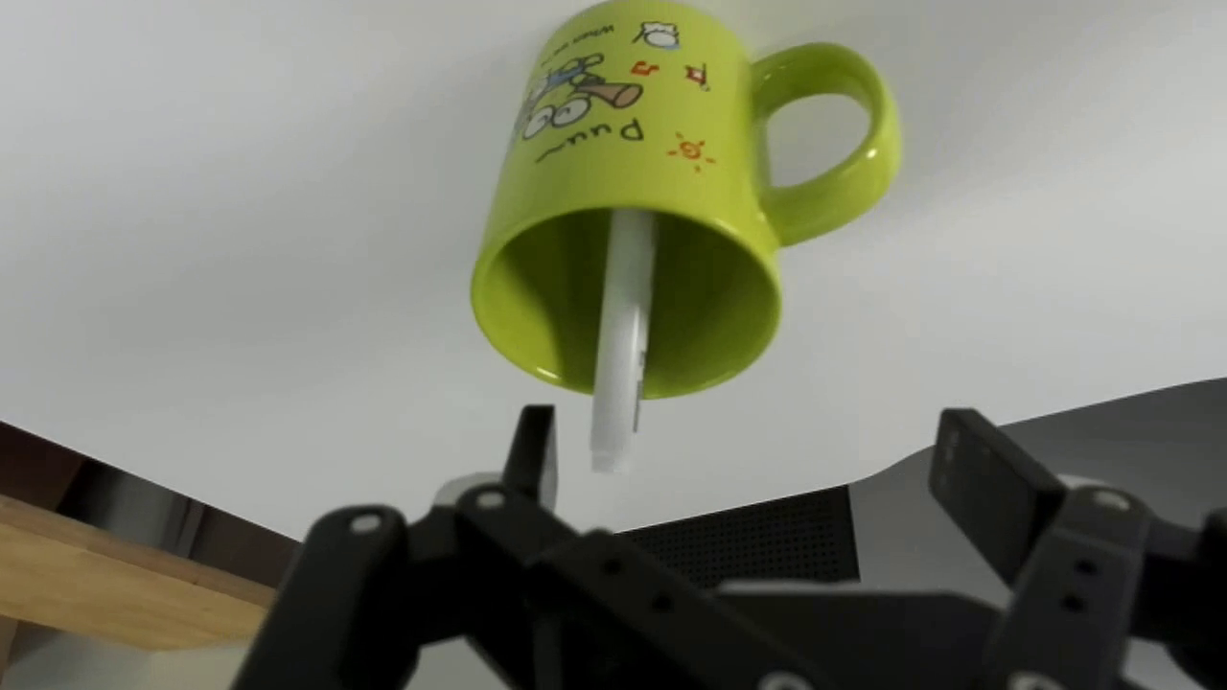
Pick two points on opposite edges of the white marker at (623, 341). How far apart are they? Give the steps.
Real span ≈ 1.4 cm
Edges: (599, 339), (647, 343)
Span in the image = √((647 - 599)² + (343 - 339)²) = 48 px
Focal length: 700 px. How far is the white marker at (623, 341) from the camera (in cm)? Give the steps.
Distance from the camera = focal length · real span / span in the image = 700 · 1.4 / 48 = 20.4 cm
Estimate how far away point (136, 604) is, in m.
1.045
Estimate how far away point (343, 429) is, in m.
0.460
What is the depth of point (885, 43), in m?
0.226
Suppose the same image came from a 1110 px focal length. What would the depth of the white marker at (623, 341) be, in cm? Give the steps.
Distance from the camera = focal length · real span / span in the image = 1110 · 1.4 / 48 = 32.4 cm
